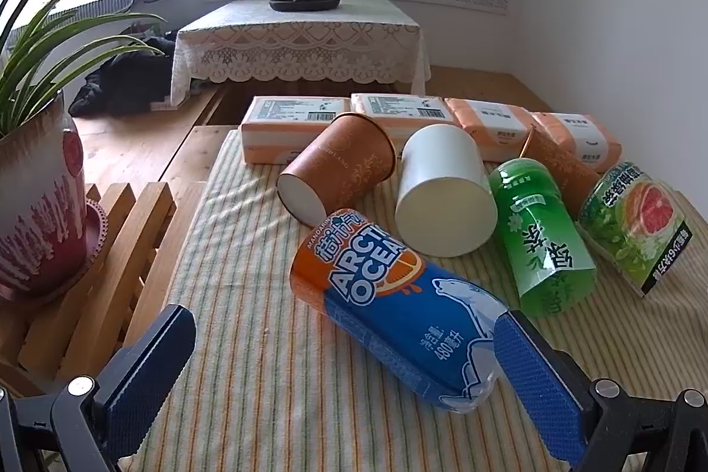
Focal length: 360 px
The green cup at 542,242 gets reached by a sideways scan starting at the image centre if the scan goes which way, left or right? Return JSON. Answer: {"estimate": "right"}
Would the blue Arctic Ocean bottle-cup at 401,313 lead if the brown paper cup at 338,168 and the blue Arctic Ocean bottle-cup at 401,313 got reeled in toward the camera together? Return JSON. Answer: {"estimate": "yes"}
After a 90-degree counterclockwise rotation of the image, is the green cup at 542,242 positioned below or above the brown paper cup at 338,168? Return JSON. Answer: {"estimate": "above"}
If this photo were printed and then turned round through a full circle, which side would the grapefruit-label cup at 637,223 be on, right or left? Return JSON. Answer: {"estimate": "right"}
